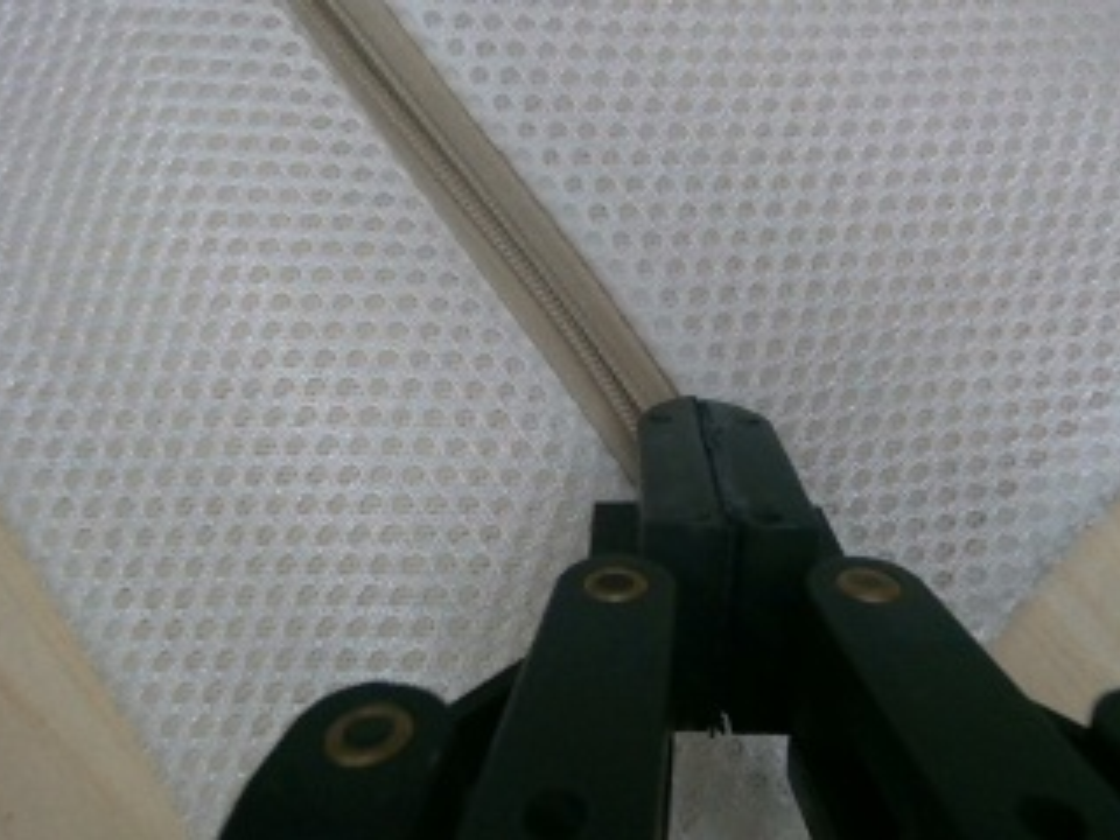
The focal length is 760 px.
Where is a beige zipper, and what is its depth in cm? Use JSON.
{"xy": [533, 267], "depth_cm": 9.8}
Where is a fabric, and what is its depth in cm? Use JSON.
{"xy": [960, 225], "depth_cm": 10.3}
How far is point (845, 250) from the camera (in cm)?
10.3
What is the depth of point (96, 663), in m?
0.107
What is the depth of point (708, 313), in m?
0.101
